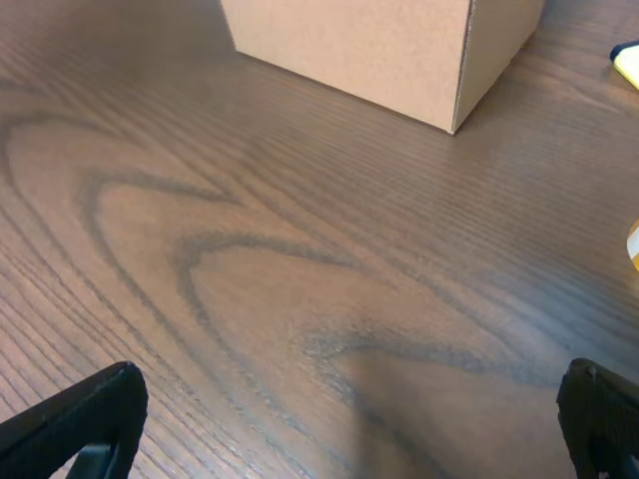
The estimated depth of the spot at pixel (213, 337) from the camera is 22 cm.
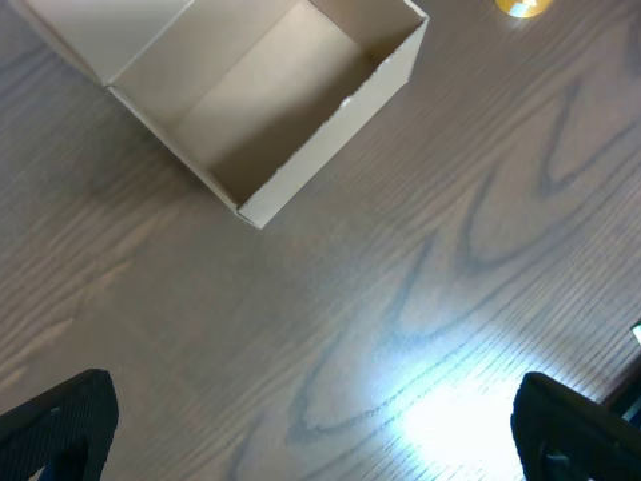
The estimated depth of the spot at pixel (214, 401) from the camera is 38 cm.
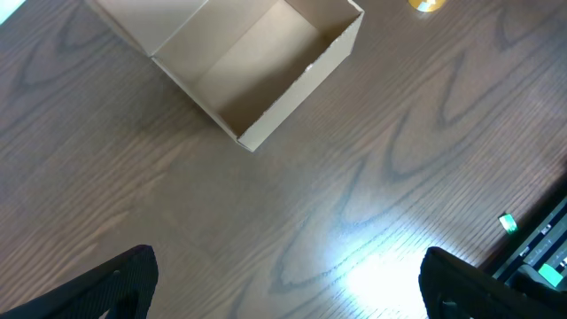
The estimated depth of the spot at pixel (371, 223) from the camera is 38 cm.
